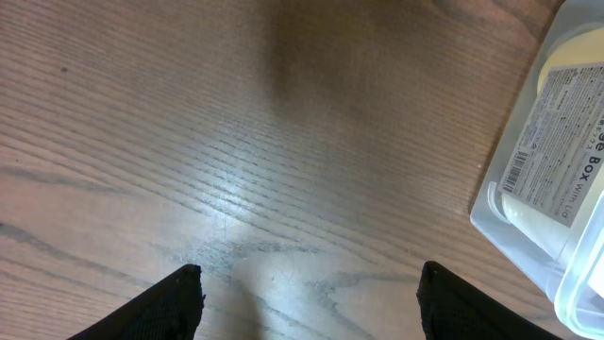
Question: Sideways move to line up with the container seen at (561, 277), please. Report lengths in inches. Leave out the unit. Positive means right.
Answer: +4.9

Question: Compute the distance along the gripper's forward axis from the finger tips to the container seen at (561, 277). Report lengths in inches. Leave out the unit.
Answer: 1.6

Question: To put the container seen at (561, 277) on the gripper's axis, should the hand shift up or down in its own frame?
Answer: down

